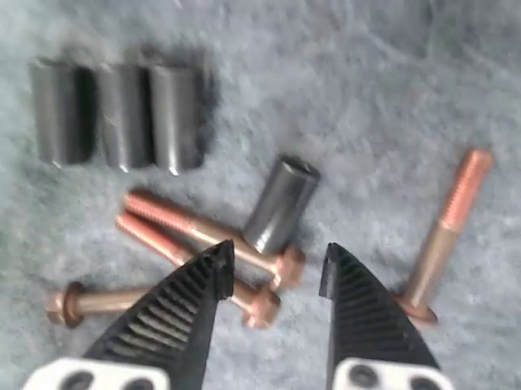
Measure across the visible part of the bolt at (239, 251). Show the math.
Actual size ≈ 8.1 cm
Opposite edges: (127, 210), (301, 274)
Apparent size = √((301 − 127)² + (274 − 210)²) = 185 px
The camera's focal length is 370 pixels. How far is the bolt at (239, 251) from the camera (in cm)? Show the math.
Distance from the camera = focal length × actual size / apparent size = 370 × 8.1 / 185 = 16.2 cm
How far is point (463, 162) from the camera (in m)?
0.140
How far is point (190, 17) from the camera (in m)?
0.133
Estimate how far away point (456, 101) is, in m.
0.134
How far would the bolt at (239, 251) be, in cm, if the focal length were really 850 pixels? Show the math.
Distance from the camera = focal length × actual size / apparent size = 850 × 8.1 / 185 = 37.2 cm
